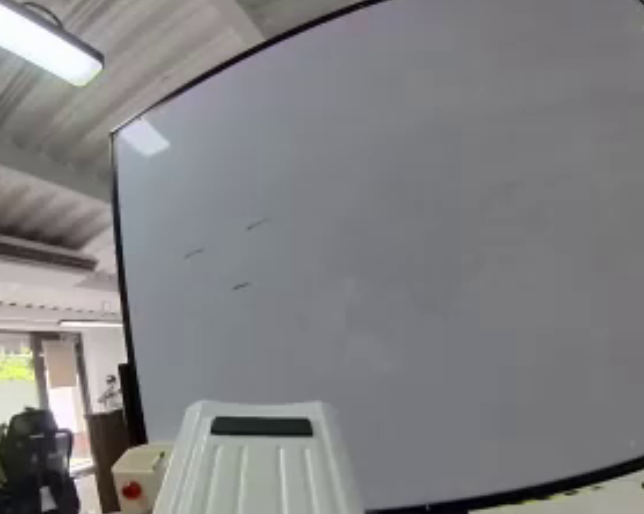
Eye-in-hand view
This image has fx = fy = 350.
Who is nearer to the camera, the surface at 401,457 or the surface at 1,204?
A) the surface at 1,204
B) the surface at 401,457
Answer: B)
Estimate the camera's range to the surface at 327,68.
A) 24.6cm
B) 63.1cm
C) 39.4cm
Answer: B)
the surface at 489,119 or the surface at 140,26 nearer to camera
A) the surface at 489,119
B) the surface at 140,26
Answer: A)
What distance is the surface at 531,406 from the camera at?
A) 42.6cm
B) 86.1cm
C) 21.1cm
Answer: A)
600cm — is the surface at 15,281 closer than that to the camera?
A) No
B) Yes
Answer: B)
